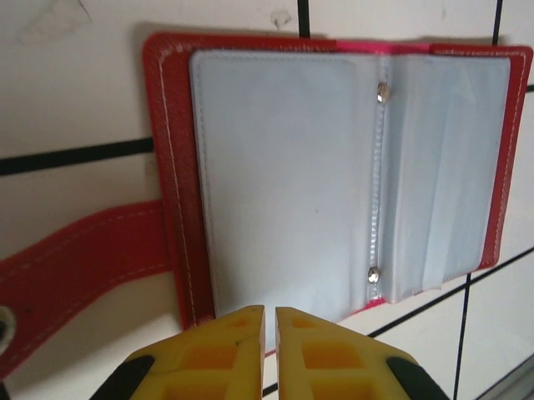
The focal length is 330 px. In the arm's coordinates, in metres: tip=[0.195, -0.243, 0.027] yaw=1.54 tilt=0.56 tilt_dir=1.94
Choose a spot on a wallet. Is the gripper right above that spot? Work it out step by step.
Wallet: pixel (336, 171)
Going straight down, the gripper lands at: (250, 301)
Error right in the image ≈ 0.032 m
Error up in the image ≈ 0.039 m
Image right, in the arm's axes = (cos(yaw), sin(yaw)) = (cos(1.54), sin(1.54)) = (0.031, 1.000)
Image up, in the arm's axes = (-sin(yaw), cos(yaw)) = (-1.000, 0.031)
Move = error right × image right + error up × image up = 0.032 × (0.031, 1.000) + 0.039 × (-1.000, 0.031) = (-0.038, 0.033) m
Target = tip + move = (0.195, -0.243) + (-0.038, 0.033) = (0.157, -0.210) m
Length of the move = √((-0.038)² + 0.033²) = 0.050 m
Lined up (within 0.02 m)? 0.050 ≥ 0.02, so no
